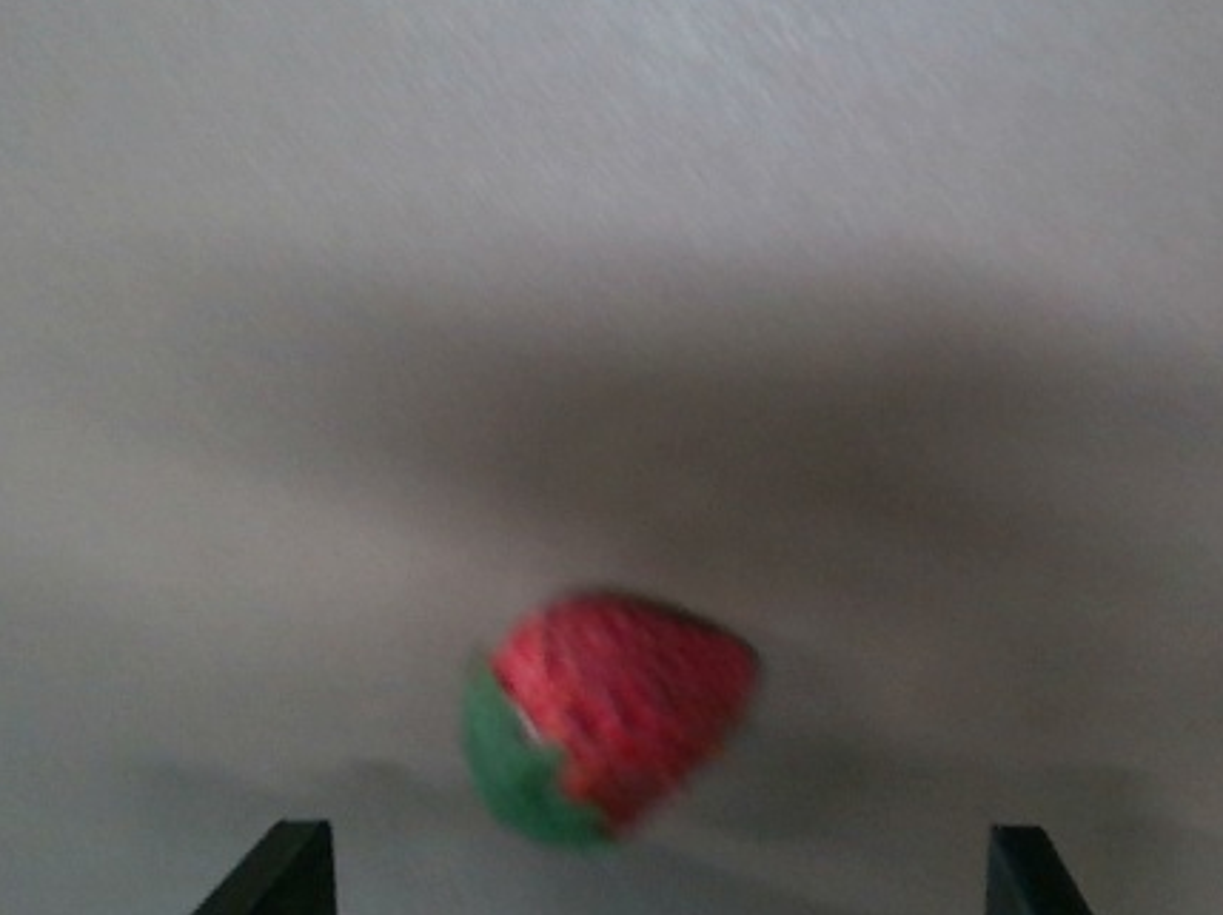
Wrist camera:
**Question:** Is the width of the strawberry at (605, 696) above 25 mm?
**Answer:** Yep.

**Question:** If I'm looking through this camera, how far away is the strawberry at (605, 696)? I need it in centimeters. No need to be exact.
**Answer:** 14

